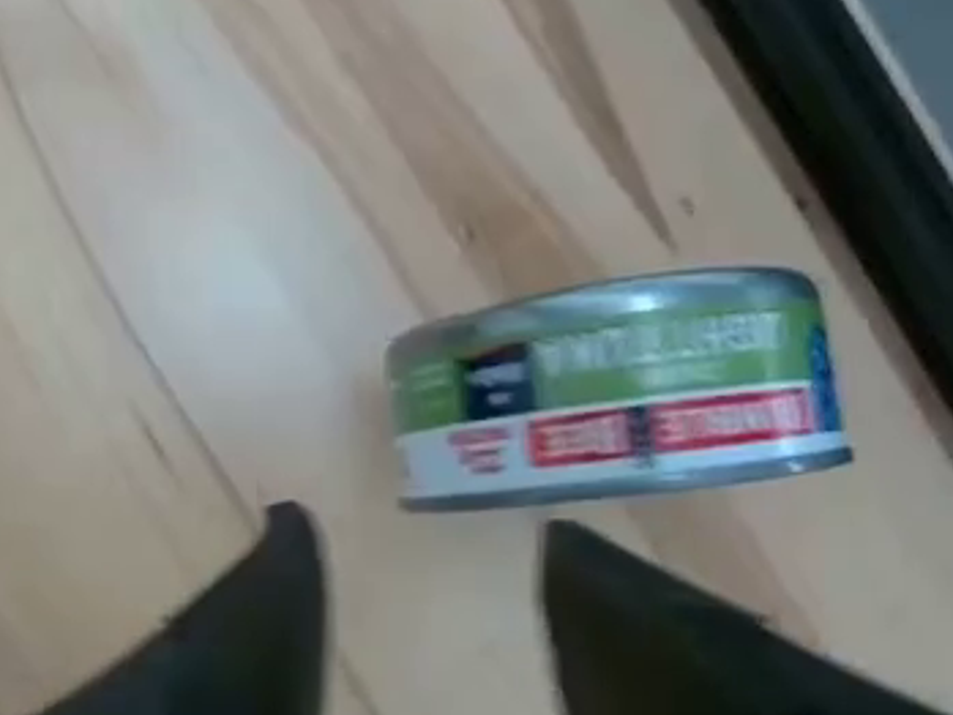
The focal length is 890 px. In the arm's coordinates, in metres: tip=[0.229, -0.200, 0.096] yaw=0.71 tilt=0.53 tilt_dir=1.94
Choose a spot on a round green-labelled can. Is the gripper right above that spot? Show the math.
Round green-labelled can: at (645, 383)
Going straight down, the gripper lands at: (321, 542)
Gap right in the image ≈ 0.034 m
Gap up in the image ≈ 0.023 m
Image right, in the arm's axes = (cos(yaw), sin(yaw)) = (cos(0.71), sin(0.71)) = (0.758, 0.652)
Image up, in the arm's axes = (-sin(yaw), cos(yaw)) = (-0.652, 0.758)
Move = gap right × image right + gap up × image up = 0.034 × (0.758, 0.652) + 0.023 × (-0.652, 0.758) = (0.011, 0.040) m
Goal = tip + move = (0.229, -0.200) + (0.011, 0.040) = (0.240, -0.160) m
Distance to move = √(0.011² + 0.040²) = 0.041 m
Lined up (within 0.02 m)? 0.041 ≥ 0.02, so no
